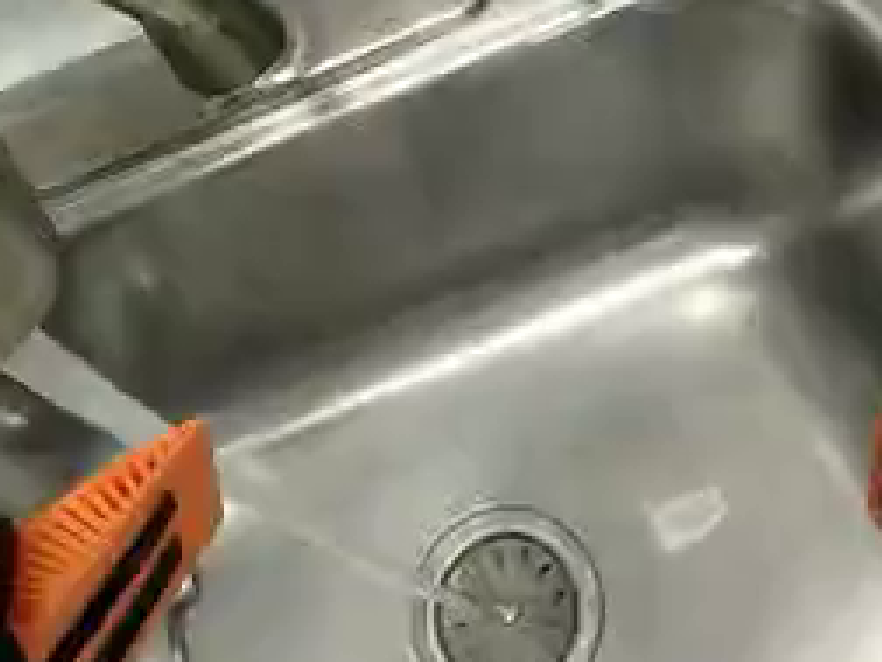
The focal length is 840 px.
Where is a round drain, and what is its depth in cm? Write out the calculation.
Position in the image: (509, 639)
Opposite edges: (418, 614), (600, 614)
Apparent size = 600 - 418 = 182 px
True size: about 10.8 cm
Depth = focal length * true size / apparent size = 840 * 10.8 / 182 = 49.8 cm
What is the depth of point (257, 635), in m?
0.51
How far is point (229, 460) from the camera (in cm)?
54.3
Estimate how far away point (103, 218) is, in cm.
39.9
